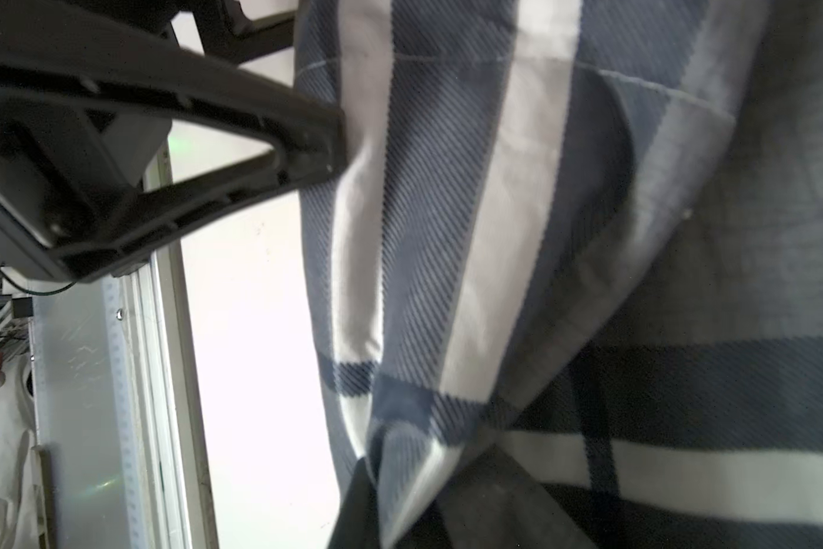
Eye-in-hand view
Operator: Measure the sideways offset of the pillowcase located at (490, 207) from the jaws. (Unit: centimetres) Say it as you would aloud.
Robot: two centimetres to the right
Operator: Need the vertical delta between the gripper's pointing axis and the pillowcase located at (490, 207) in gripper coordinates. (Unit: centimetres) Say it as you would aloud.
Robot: six centimetres up
